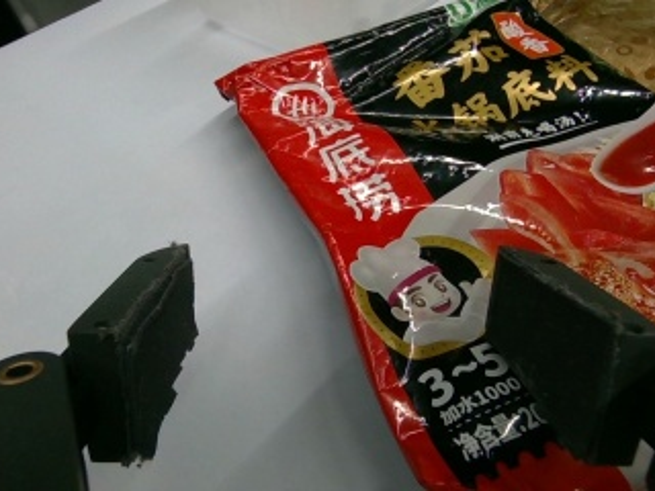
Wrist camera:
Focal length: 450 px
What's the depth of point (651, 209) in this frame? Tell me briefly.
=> Roughly 133 mm.
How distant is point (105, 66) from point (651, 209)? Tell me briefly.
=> I'd say 300 mm.
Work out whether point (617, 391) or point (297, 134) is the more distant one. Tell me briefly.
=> Point (297, 134) is the farther one.
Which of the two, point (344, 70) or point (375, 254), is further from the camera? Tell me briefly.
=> That would be point (344, 70).
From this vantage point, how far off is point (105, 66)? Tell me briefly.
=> Point (105, 66) sits about 281 mm away.
